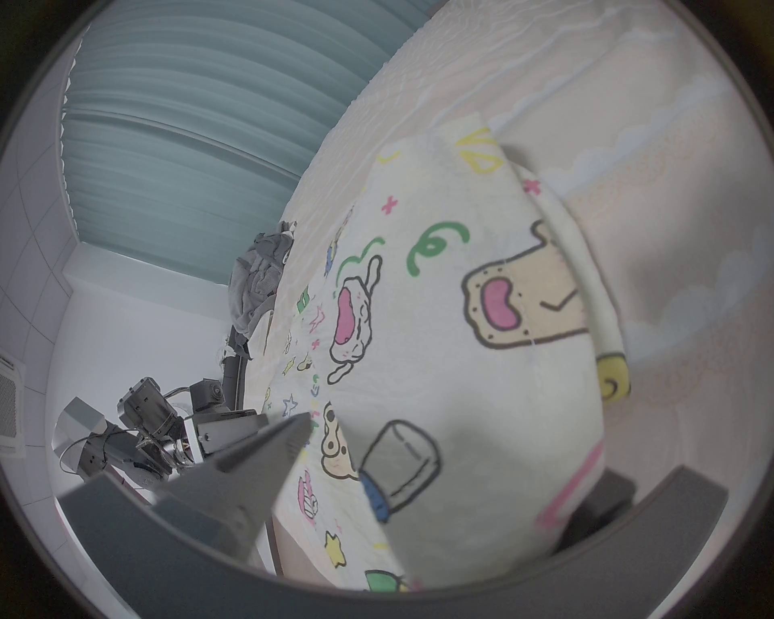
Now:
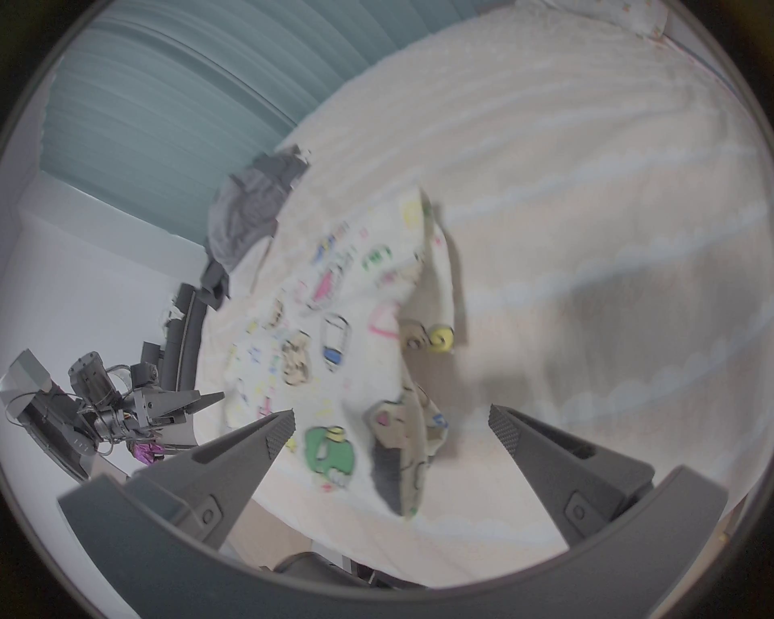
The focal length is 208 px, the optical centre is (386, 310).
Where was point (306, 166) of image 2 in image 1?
[292, 240]
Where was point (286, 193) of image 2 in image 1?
[280, 268]
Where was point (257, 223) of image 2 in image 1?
[262, 298]
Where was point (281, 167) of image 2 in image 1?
[273, 247]
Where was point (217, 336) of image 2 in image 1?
[252, 381]
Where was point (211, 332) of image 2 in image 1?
[250, 375]
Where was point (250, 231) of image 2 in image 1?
[257, 306]
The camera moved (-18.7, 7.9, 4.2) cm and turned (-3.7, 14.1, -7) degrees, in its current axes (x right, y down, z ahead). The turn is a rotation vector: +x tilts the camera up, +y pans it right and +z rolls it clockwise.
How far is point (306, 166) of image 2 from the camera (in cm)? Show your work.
In image 1: (292, 240)
Lens distortion: too large to triangulate
Depth ≈ 43.5 cm
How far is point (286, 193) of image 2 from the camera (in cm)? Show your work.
In image 1: (280, 268)
Lens distortion: too large to triangulate
Depth ≈ 44.1 cm
